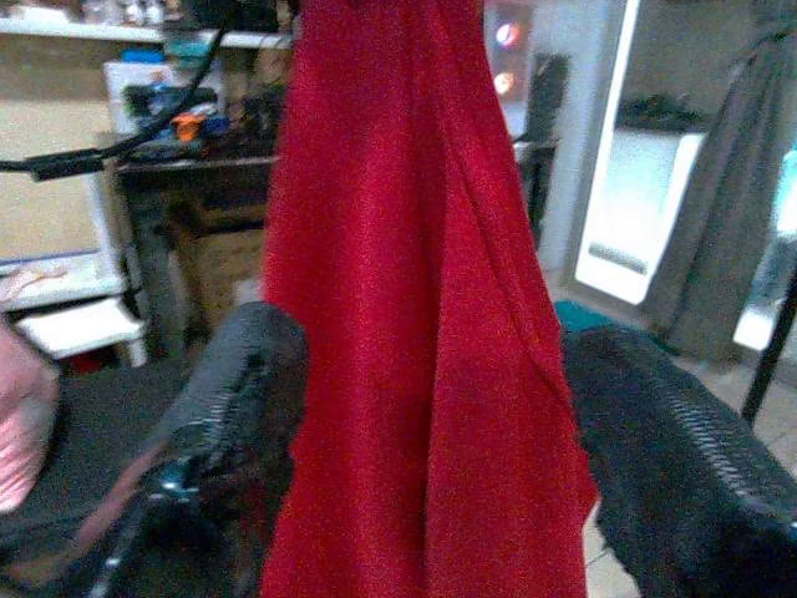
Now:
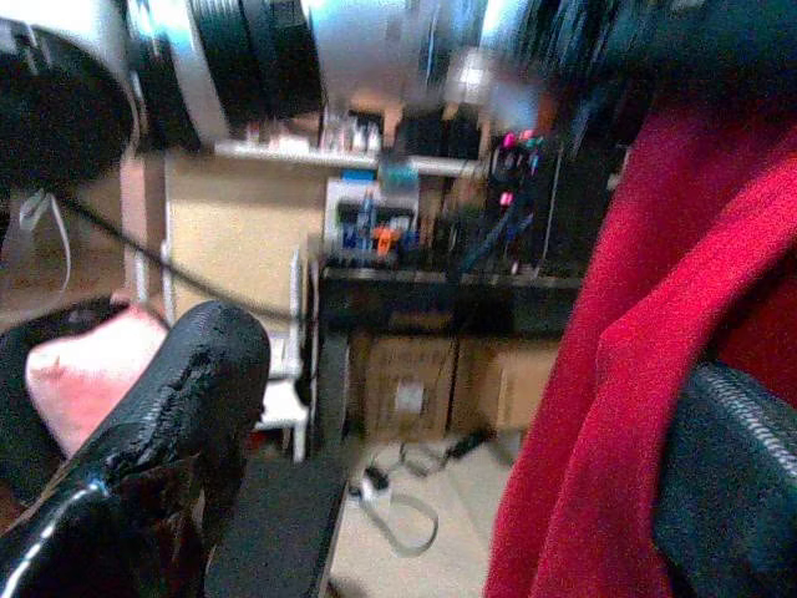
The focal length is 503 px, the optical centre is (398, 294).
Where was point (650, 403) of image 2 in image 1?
moved
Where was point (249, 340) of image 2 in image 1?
on the gripper
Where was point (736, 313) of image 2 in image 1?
moved
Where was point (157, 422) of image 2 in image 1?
on the gripper
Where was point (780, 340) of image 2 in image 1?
moved
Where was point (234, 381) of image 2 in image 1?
on the gripper
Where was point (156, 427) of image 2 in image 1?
on the gripper
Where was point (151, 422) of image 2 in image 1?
on the gripper
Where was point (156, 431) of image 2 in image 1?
on the gripper
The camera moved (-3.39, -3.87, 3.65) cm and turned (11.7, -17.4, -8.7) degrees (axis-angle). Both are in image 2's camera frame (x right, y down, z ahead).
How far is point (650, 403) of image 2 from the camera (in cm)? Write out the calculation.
Same point in image 1: it moved, so can't triangulate
Estimated depth: about 7.5 cm
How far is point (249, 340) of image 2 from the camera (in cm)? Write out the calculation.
Same point in image 1: it moves with the camera, so can't triangulate
Estimated depth: about 9.0 cm
